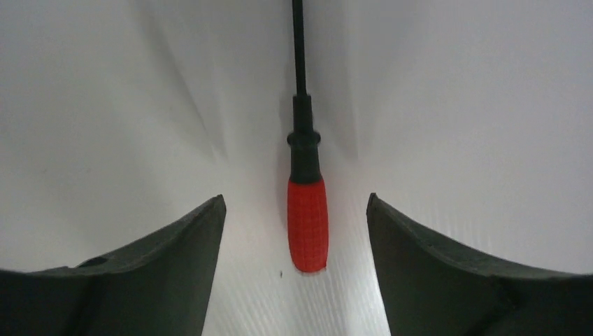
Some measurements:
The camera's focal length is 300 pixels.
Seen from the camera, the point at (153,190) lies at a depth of 6.9 in.
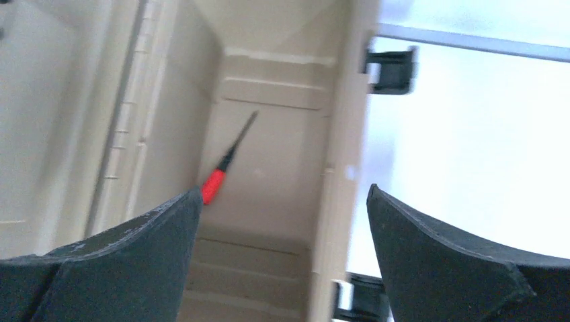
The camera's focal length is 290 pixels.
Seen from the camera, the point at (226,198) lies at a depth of 17.9 in.
